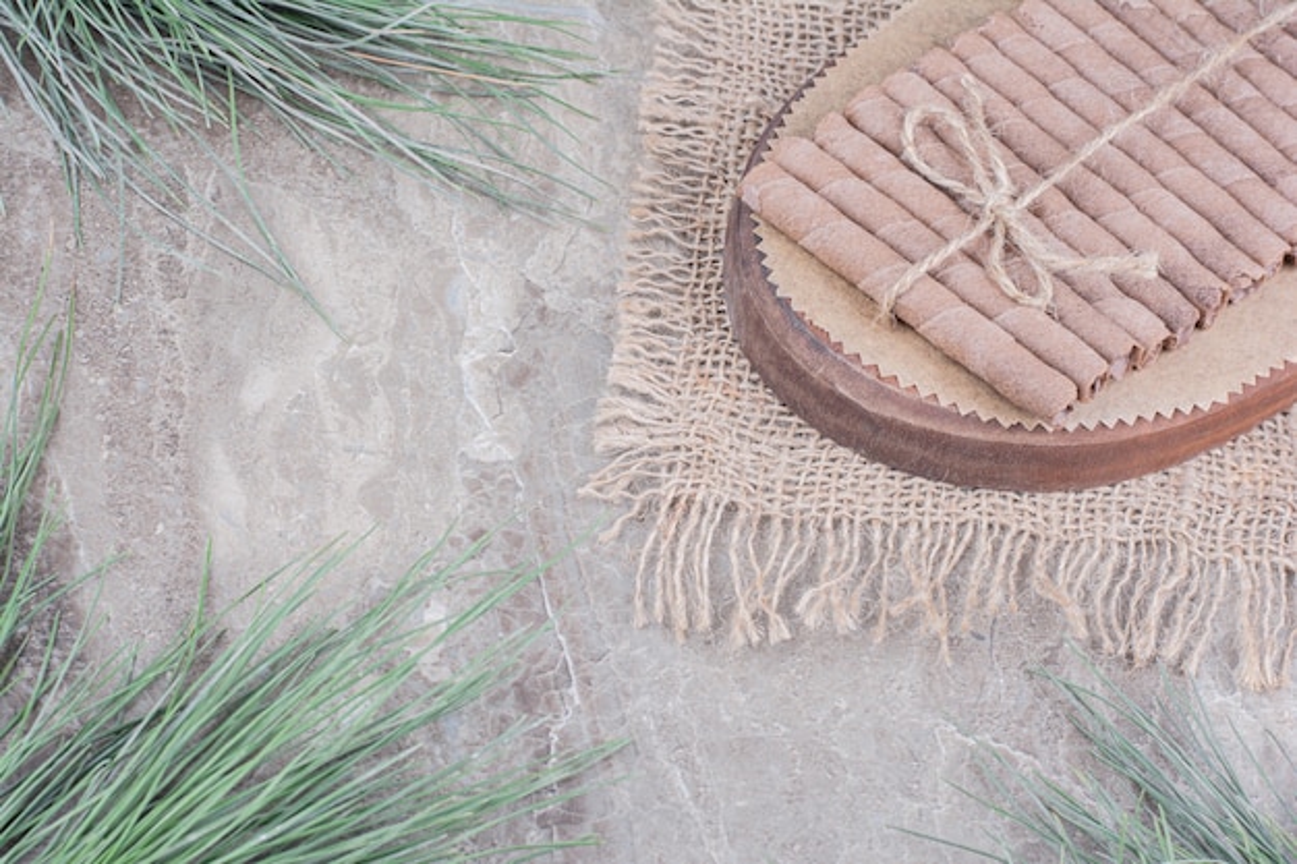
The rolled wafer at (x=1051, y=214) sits 78.7 centimeters from the camera.
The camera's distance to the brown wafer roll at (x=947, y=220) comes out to 78.4 centimeters.
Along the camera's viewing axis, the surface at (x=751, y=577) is 79.3 centimeters out.
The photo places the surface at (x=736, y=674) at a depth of 77.5 centimeters.
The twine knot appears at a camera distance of 77.7 centimeters.
